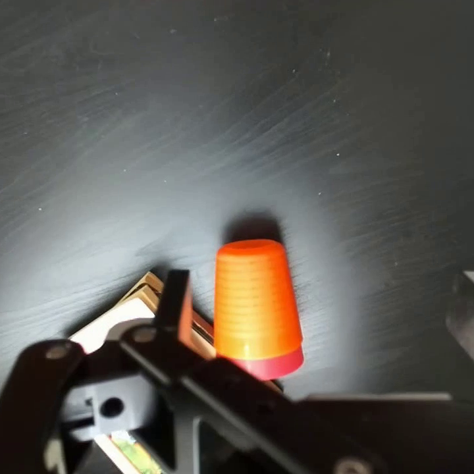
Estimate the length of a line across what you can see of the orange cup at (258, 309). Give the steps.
Physical size ≈ 6.7 cm
Edge pixels: (214, 312), (296, 307)
Size in the image = √((296 - 214)² + (312 - 307)²) = 82 px
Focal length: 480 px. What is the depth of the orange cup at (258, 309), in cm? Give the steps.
Distance from the camera = focal length × physical size / size in the image = 480 × 6.7 / 82 = 39.2 cm
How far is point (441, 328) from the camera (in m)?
0.45
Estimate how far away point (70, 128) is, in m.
0.41
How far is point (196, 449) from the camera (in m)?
0.10
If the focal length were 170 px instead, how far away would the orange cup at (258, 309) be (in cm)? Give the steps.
Distance from the camera = focal length × physical size / size in the image = 170 × 6.7 / 82 = 13.9 cm
